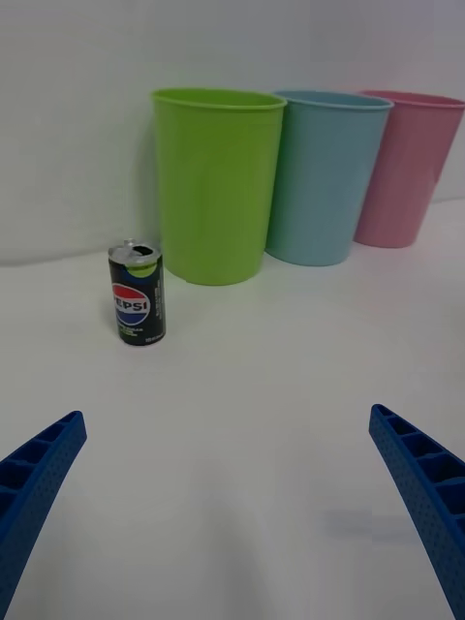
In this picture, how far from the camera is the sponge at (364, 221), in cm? I can't see the sponge here.
